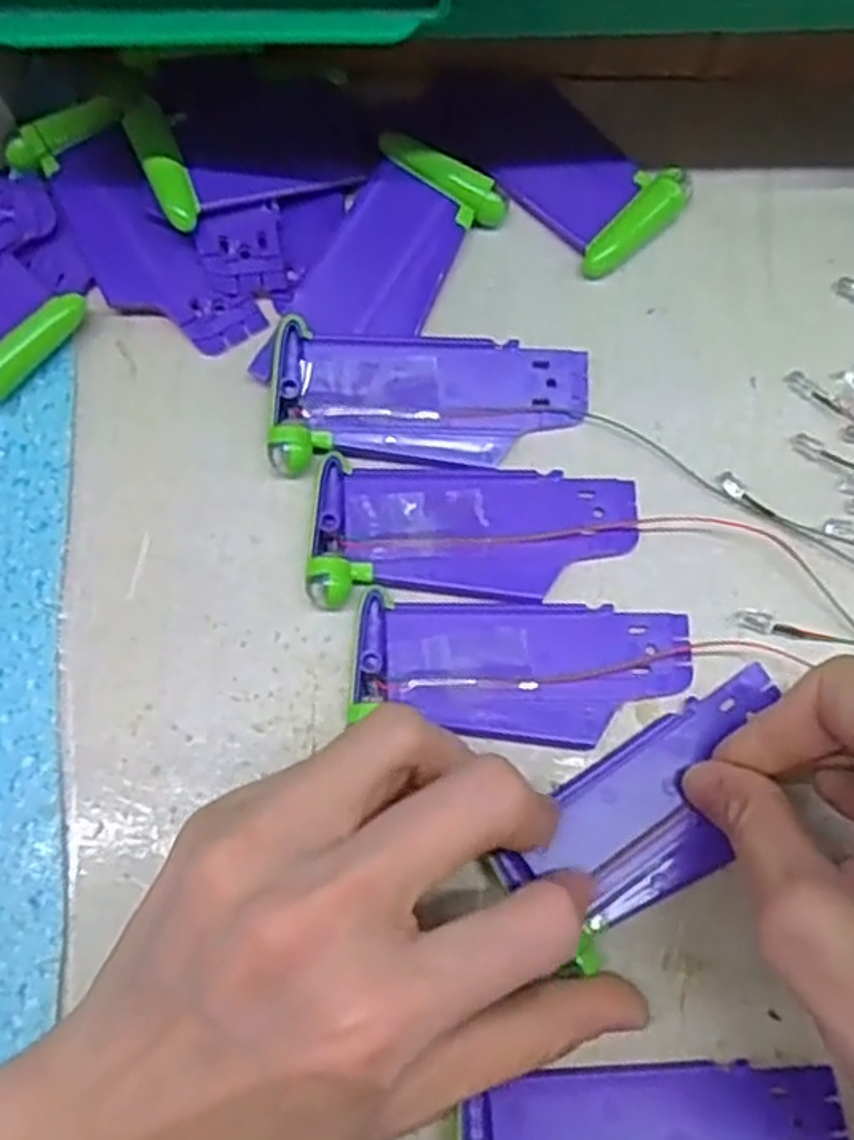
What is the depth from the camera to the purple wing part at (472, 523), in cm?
25.4
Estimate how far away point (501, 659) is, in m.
0.240
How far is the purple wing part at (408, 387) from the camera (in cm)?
26.3
